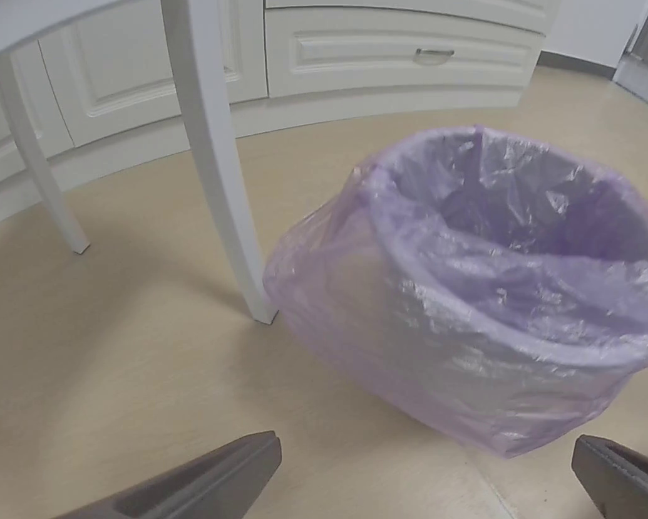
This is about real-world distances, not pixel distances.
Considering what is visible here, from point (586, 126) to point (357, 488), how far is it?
130.1 centimetres

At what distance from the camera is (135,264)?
1.614ft

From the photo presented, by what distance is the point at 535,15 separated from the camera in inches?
25.32

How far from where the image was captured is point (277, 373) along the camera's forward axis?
36.7cm

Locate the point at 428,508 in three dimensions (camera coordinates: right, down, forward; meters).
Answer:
(0.088, 0.245, 0.255)

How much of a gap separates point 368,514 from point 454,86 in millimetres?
948

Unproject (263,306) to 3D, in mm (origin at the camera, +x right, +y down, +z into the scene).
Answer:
(-71, 54, 384)

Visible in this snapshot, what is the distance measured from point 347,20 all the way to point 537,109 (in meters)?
0.771

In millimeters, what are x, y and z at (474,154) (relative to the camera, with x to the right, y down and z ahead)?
(126, -94, 256)

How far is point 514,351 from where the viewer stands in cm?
11.6

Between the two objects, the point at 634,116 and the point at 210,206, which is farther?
the point at 634,116

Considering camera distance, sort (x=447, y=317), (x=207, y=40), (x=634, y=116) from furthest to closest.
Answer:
1. (x=634, y=116)
2. (x=207, y=40)
3. (x=447, y=317)

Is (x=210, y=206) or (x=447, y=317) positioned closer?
(x=447, y=317)

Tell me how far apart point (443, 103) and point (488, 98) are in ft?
0.555

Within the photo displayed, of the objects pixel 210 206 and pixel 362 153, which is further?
pixel 362 153

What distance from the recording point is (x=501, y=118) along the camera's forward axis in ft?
2.721

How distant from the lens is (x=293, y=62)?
632mm

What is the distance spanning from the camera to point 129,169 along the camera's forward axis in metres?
0.668

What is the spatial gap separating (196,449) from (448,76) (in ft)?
3.024

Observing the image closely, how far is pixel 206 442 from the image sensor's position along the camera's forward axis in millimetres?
319

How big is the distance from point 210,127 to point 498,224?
0.815 feet

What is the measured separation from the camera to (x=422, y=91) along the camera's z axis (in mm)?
778

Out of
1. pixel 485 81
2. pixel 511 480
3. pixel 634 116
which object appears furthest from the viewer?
pixel 634 116
